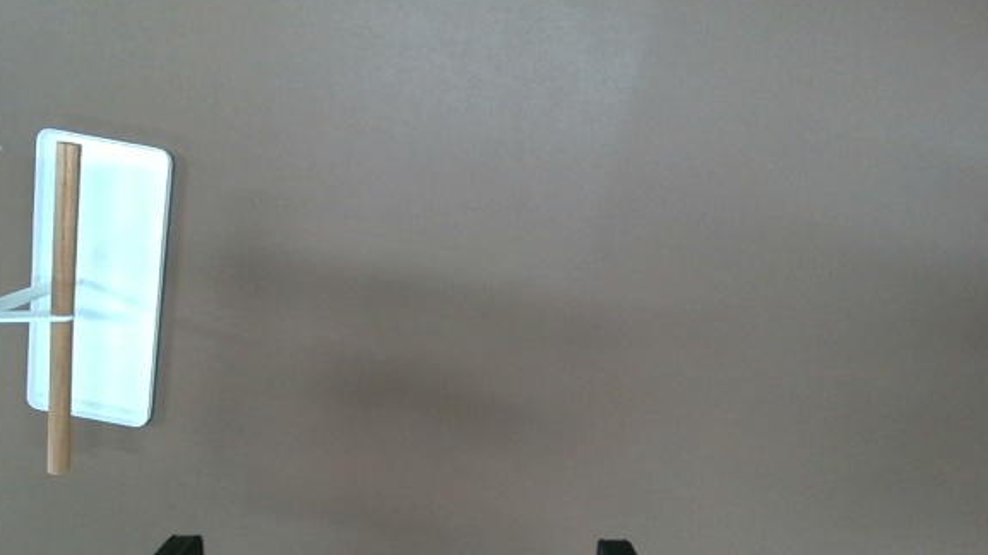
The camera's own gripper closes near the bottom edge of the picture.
Prompt: How far in front of the tool tip does the rack at 65,304 sit along the gripper's pointing direction, ignoring sideways offset in inches? Answer in a sentence.
Response: The rack at 65,304 lies ahead of the gripper tips, along the gripper axis, by 11.4 in.

Prompt: hmm, the rack at 65,304... left of my hand or right? Answer in a sentence.
Response: The lateral correction needed for the rack at 65,304 is to the left.

